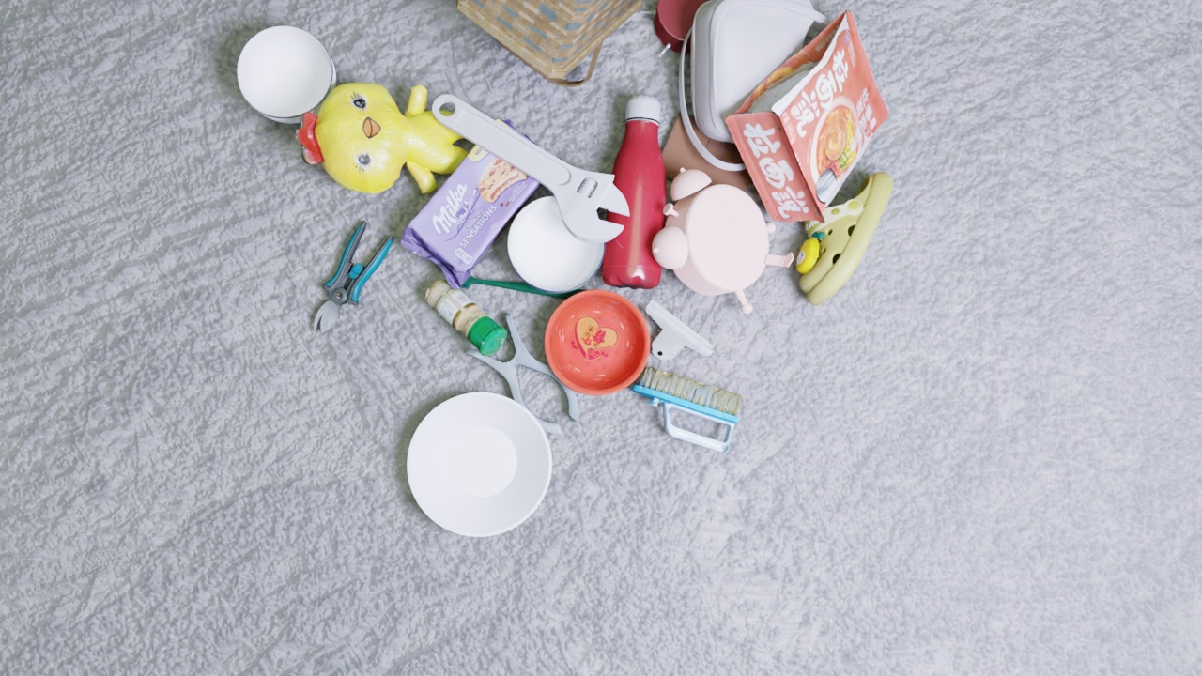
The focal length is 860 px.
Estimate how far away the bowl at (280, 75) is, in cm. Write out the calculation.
Edges: (236, 74), (335, 74)
Actual span ≈ 12.1 cm
Apparent span = 335 − 236 = 99 px
Distance from the camera = focal length × actual span / apparent span = 860 × 12.1 / 99 = 105.1 cm
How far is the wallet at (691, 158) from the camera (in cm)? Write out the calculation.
Edges: (663, 161), (748, 174)
Actual span ≈ 11.1 cm
Apparent span = √((748 − 663)² + (174 − 161)²) = 86 px
Distance from the camera = focal length × actual span / apparent span = 860 × 11.1 / 86 = 111.0 cm
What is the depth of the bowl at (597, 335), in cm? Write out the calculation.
Edges: (543, 342), (650, 342)
Actual span ≈ 13.3 cm
Apparent span = 650 − 543 = 107 px
Distance from the camera = focal length × actual span / apparent span = 860 × 13.3 / 107 = 106.9 cm
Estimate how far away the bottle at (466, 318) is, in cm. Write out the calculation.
Edges: (432, 284), (500, 347)
Actual span ≈ 11.4 cm
Apparent span = √((500 − 432)² + (347 − 284)²) = 93 px
Distance from the camera = focal length × actual span / apparent span = 860 × 11.4 / 93 = 105.4 cm
